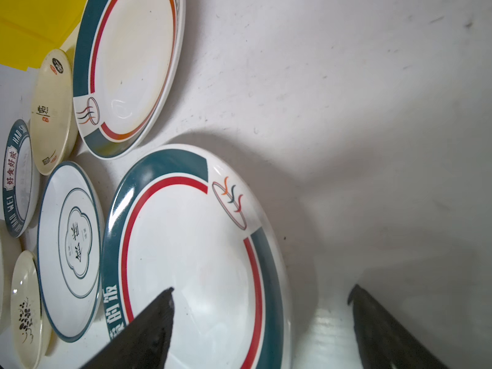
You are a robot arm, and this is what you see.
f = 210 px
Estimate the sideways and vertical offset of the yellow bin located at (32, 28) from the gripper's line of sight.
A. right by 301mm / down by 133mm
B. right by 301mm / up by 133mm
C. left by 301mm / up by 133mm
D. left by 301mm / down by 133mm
C
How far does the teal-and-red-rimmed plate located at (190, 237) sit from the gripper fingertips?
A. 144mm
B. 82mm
B
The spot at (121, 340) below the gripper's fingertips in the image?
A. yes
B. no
A
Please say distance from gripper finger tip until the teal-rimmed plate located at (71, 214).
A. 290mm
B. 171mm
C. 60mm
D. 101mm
A
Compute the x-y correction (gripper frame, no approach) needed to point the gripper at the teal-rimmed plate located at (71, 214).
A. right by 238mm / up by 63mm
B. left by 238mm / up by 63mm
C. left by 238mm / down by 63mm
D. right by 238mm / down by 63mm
C
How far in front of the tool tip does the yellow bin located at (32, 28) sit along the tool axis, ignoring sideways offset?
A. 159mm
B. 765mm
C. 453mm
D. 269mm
D
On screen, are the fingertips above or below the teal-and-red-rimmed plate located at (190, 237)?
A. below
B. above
A
